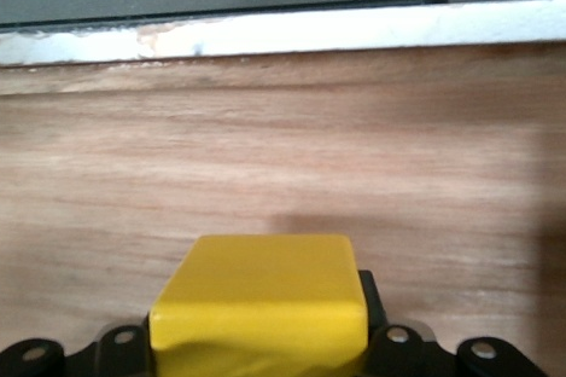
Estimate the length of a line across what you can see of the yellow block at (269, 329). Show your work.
Real size ≈ 5.0 cm
Endpoints: (150, 329), (366, 329)
Apparent size = 366 − 150 = 216 px
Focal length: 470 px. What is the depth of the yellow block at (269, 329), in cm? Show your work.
Distance = focal length × real size ÷ apparent size = 470 × 5.0 ÷ 216 = 10.9 cm
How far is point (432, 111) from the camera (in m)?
0.166
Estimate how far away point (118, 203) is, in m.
0.190
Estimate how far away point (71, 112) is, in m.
0.186
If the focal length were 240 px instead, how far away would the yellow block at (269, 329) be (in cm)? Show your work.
Distance = focal length × real size ÷ apparent size = 240 × 5.0 ÷ 216 = 5.6 cm
